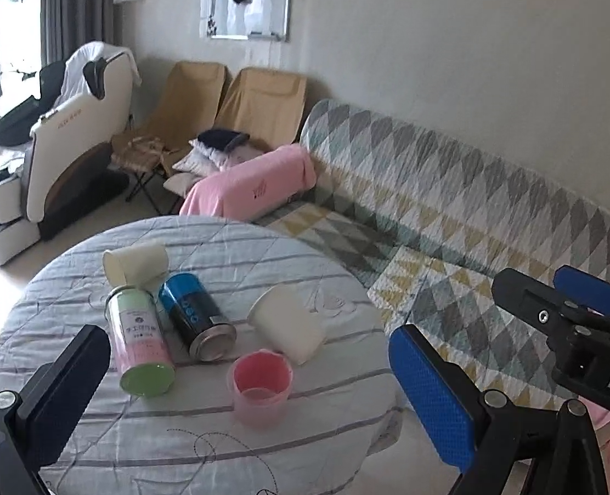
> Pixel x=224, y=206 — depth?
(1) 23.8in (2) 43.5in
(2) 43.5in
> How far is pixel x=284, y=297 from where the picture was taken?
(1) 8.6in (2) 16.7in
(2) 16.7in
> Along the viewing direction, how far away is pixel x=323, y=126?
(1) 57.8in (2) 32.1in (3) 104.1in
(1) 57.8in
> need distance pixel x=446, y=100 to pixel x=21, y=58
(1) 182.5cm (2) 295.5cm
(2) 295.5cm
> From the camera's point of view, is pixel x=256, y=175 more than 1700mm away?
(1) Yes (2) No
(2) No
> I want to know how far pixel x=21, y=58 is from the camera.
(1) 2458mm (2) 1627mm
(2) 1627mm
